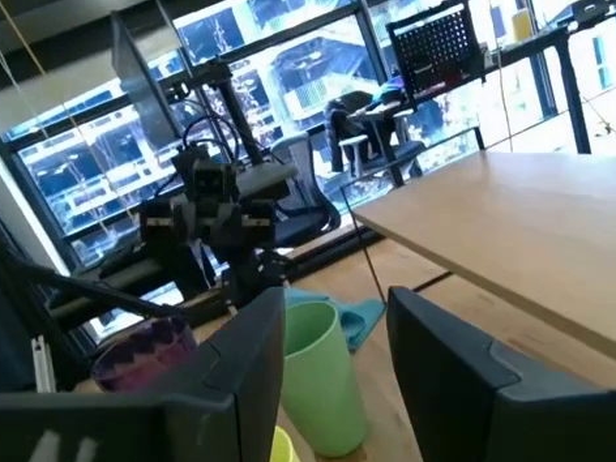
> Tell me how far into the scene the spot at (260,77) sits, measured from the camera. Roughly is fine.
3.6 metres.
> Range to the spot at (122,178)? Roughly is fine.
Close to 3.5 metres.
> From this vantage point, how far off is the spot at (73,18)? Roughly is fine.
Roughly 3.2 metres.
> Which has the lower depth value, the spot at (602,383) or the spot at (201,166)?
Going with the spot at (602,383).
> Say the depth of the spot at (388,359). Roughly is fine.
Somewhere near 0.5 metres.
